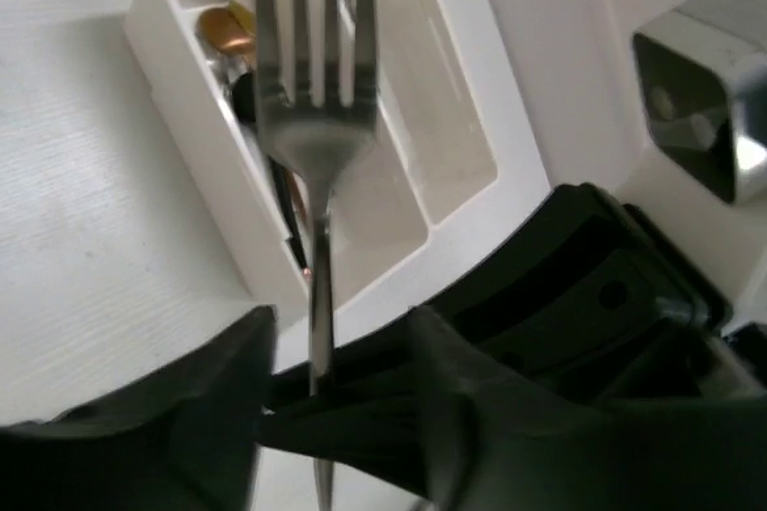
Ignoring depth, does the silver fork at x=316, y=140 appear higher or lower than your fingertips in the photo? higher
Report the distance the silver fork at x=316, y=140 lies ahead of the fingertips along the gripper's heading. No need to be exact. 3 cm
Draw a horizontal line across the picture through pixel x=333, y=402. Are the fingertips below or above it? above
